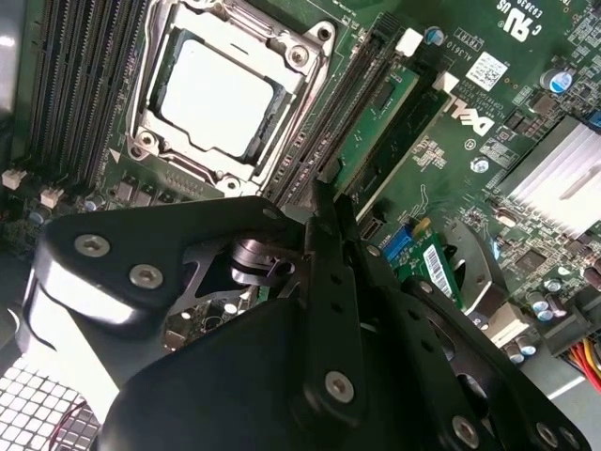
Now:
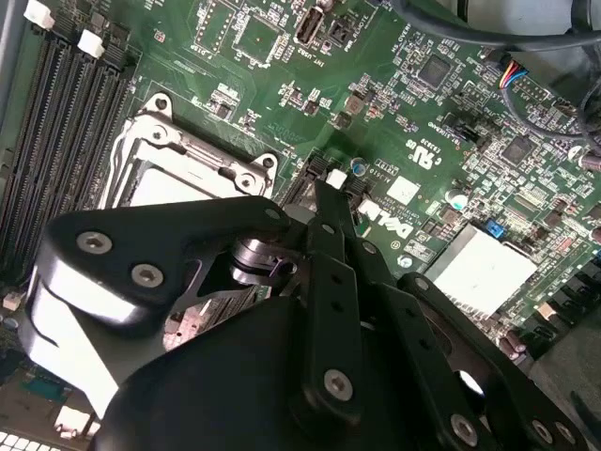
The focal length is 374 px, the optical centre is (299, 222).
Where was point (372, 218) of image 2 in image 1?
[444, 108]
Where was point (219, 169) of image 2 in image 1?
[267, 41]
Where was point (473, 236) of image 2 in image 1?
[570, 132]
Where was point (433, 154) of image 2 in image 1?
[531, 20]
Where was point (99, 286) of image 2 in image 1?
on the gripper
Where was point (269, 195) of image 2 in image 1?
[323, 79]
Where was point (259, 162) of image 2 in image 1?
[314, 33]
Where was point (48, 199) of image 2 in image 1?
[80, 83]
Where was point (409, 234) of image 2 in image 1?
[489, 130]
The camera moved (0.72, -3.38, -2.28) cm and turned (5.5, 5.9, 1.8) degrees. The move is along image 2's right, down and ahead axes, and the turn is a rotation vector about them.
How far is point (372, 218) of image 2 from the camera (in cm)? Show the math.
In image 1: (444, 108)
Lens distortion: small
Without the rotation = (444, 108) rotated by (-5.5, -5.9, -1.8) degrees = (396, 146)
Parallax in y = 146 - 218 = -72 px
Pixels from centre = 146 - 222 = -76 px
Depth = (focal length * move down - pixels from centre * move ahead) / parallax = (374 * (-3.38) - (-76) * (-2.28)) / (-72) = (-1264.12 - 173.28) / (-72) = -1437.4 / (-72) = 20.0 cm
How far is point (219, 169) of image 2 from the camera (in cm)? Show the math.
In image 1: (267, 41)
Lens distortion: small
Without the rotation = (267, 41) rotated by (-5.5, -5.9, -1.8) degrees = (225, 83)
Parallax in y = 83 - 169 = -86 px
Pixels from centre = 83 - 222 = -139 px
Depth = (focal length * move down - pixels from centre * move ahead) / parallax = (374 * (-3.38) - (-139) * (-2.28)) / (-86) = (-1264.12 - 316.92) / (-86) = -1581.04 / (-86) = 18.4 cm
